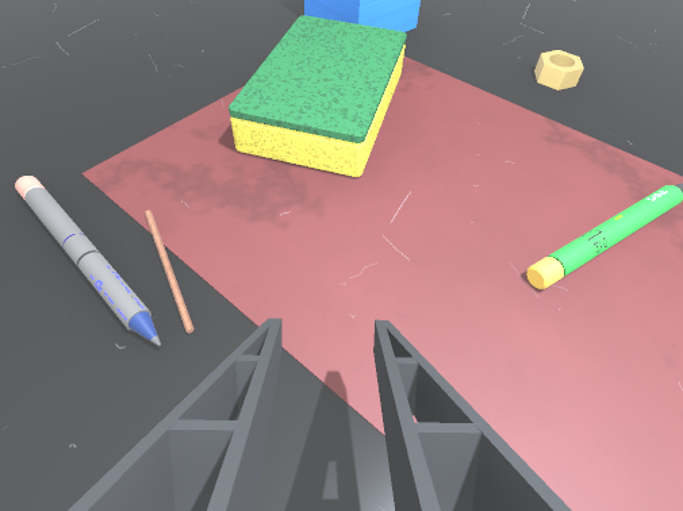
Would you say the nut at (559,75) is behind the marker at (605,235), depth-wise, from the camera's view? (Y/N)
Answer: Y
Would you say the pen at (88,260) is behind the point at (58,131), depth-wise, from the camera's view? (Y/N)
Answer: N
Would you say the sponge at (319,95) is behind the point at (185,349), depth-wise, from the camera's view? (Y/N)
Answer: Y
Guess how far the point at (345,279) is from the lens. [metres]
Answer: 0.206m from the camera.
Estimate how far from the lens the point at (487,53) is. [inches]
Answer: Somewhere near 13.1in.
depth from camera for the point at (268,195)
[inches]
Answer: The depth is 9.3in.
